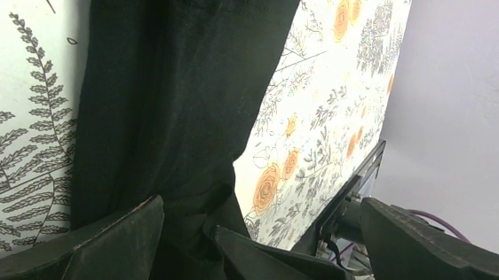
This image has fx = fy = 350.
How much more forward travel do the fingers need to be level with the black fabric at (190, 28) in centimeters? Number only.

4.0

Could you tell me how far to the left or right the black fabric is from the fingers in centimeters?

left: 2.6

